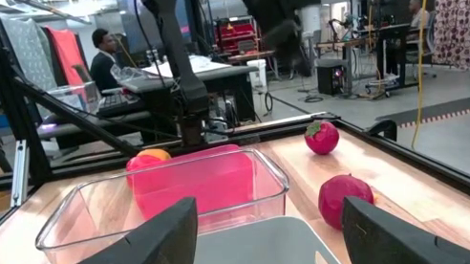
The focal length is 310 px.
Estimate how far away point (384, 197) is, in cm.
44.8
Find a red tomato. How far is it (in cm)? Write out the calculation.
Position in the image: (323, 133)
Edges: (310, 125), (333, 148)
Size in pixels = √((333 - 310)² + (148 - 125)²) = 33 px
Actual size ≈ 6.5 cm
Depth = focal length · actual size / size in pixels = 310 · 6.5 / 33 = 61.1 cm
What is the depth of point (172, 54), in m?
0.683
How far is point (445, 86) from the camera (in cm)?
467.0
